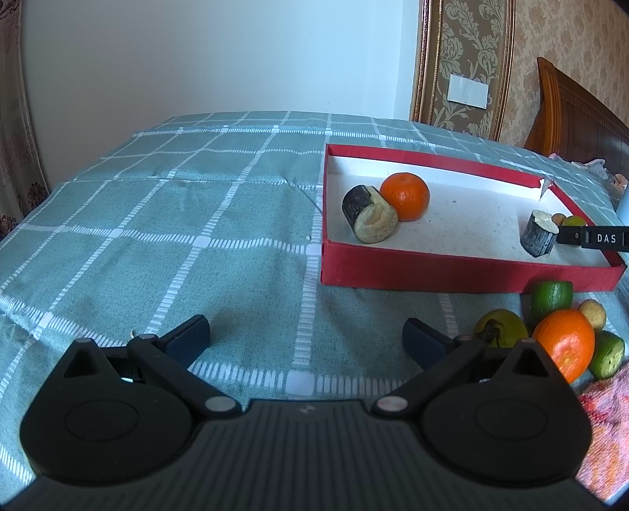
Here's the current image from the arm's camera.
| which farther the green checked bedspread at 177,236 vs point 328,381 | the green checked bedspread at 177,236 |
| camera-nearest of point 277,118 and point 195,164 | point 195,164 |
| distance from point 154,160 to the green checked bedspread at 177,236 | 0.211 meters |
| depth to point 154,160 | 0.361 meters |
